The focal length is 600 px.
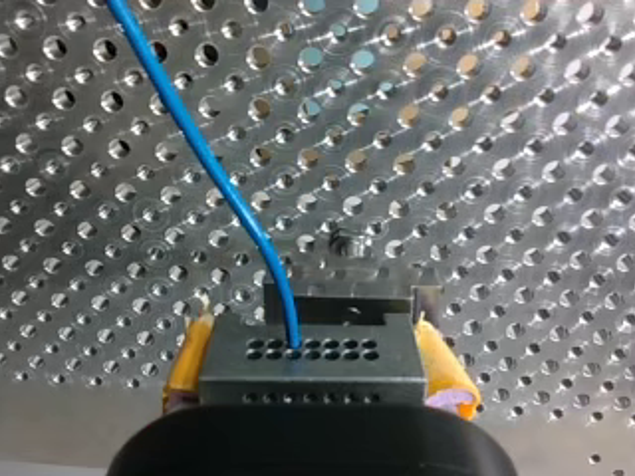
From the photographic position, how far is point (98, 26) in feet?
0.755

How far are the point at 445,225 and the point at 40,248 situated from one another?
7.33 inches

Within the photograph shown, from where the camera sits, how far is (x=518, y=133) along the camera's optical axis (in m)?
0.241

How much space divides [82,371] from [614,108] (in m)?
0.277

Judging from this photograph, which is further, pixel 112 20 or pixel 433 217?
pixel 433 217

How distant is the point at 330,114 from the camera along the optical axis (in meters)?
0.241

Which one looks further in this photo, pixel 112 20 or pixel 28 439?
pixel 28 439

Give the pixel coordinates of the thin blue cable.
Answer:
(209, 157)

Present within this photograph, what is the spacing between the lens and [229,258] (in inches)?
10.80

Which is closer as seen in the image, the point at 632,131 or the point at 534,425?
the point at 632,131

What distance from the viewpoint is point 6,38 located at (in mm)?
235

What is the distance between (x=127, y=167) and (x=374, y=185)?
0.106 meters

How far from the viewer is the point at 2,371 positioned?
0.314 meters

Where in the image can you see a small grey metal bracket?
(344, 296)

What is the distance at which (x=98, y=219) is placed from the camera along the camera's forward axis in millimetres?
268

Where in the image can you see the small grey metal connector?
(312, 361)

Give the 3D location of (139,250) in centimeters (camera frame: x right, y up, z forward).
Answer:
(-8.2, -0.6, 27.5)

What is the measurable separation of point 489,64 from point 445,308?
11.1cm

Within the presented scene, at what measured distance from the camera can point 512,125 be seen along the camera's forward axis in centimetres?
24.0

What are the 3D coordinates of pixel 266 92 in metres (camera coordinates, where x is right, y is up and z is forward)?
(-0.020, 0.058, 0.238)

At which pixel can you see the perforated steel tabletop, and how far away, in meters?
[526, 149], 0.244 meters
